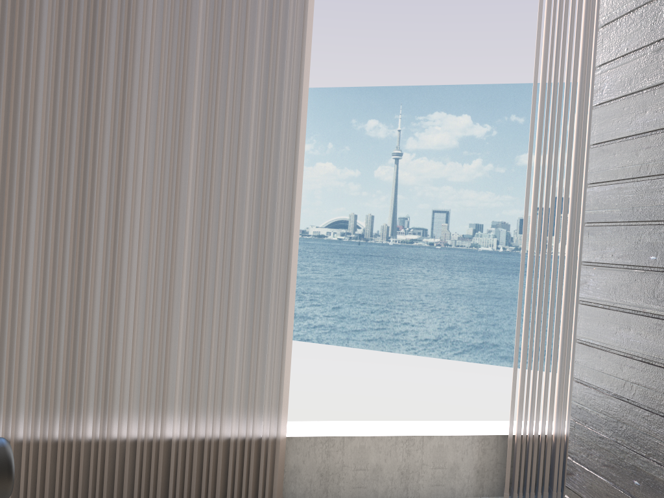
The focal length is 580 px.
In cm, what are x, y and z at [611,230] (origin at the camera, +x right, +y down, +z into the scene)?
(84, -6, 174)

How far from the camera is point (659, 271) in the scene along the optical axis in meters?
1.55

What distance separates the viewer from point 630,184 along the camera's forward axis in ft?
5.48

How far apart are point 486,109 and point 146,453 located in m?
30.6

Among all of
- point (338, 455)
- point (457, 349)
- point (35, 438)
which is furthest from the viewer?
point (457, 349)

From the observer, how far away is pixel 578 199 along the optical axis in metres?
2.38

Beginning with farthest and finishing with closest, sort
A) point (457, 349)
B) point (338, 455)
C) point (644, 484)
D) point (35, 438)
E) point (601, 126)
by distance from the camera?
point (457, 349) → point (338, 455) → point (35, 438) → point (601, 126) → point (644, 484)

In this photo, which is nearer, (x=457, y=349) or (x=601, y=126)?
(x=601, y=126)

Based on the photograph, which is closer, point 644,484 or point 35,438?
point 644,484

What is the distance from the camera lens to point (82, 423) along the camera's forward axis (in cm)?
202

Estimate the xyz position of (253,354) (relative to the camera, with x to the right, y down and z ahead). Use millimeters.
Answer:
(-287, 387, 2112)

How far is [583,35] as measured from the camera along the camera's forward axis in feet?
7.81

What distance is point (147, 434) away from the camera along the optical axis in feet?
6.68

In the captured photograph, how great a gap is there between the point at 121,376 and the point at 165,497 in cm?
47

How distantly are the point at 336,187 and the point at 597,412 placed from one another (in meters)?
31.3

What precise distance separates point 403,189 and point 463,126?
15.0ft

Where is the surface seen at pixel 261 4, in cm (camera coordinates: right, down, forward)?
(-25, -88, 208)

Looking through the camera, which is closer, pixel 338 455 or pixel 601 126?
pixel 601 126

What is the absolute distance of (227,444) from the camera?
2.13 meters

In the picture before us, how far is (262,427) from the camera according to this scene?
6.98ft

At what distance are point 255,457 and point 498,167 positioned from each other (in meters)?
29.7

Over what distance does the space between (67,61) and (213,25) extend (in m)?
0.51

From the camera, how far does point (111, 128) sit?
1.99 meters
